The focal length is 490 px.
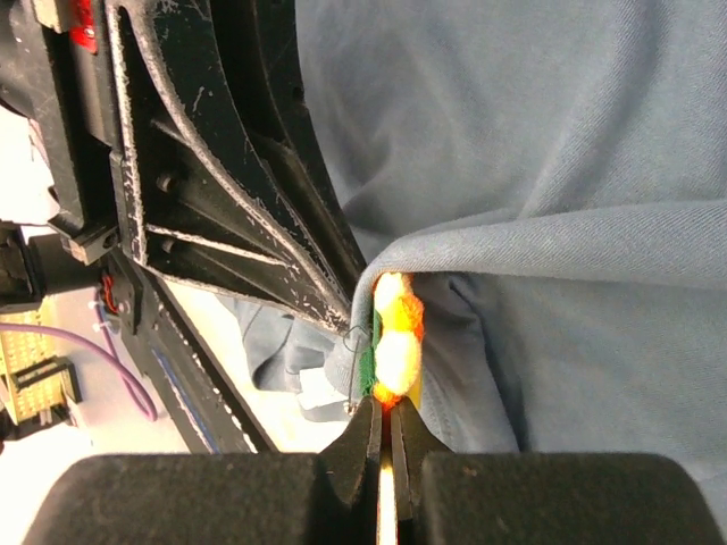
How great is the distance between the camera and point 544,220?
127 millimetres

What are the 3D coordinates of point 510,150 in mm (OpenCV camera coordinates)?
(49, -41, 161)

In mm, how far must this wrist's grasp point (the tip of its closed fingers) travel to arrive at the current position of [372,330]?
25

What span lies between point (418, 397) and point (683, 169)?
9.3cm

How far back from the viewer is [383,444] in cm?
10.6

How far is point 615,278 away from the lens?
0.120 meters

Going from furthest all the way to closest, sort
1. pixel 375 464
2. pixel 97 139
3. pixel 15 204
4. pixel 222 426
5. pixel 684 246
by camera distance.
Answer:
pixel 15 204, pixel 222 426, pixel 97 139, pixel 684 246, pixel 375 464

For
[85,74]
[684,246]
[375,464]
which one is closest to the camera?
[375,464]

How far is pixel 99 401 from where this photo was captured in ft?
2.478

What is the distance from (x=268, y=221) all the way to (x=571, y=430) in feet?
0.401

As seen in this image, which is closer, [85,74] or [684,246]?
[684,246]

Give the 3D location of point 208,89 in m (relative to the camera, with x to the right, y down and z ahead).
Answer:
(-0.040, -0.048, 0.131)

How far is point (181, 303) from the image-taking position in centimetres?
43.5

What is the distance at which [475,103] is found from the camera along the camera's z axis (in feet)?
0.553

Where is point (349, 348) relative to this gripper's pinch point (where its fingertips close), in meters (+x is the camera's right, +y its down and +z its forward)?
(-0.012, -0.011, 0.029)

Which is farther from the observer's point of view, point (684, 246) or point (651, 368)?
point (651, 368)

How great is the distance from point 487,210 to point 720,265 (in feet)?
0.257

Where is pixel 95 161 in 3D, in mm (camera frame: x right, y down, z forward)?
(-82, -34, 157)

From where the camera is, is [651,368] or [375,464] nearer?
[375,464]

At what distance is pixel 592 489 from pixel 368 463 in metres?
0.060

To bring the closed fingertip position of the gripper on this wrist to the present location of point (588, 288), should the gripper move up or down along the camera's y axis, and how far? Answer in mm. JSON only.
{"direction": "up", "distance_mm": 33}

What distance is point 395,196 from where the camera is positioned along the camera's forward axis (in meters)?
0.207

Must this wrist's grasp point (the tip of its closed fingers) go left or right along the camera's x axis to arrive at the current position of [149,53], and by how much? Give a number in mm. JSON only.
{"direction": "left", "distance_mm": 56}

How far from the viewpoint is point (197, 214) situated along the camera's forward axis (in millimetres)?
170

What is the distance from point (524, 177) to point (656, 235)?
55 mm

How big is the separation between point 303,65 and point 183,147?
104 millimetres

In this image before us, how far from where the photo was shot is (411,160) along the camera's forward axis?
196 millimetres
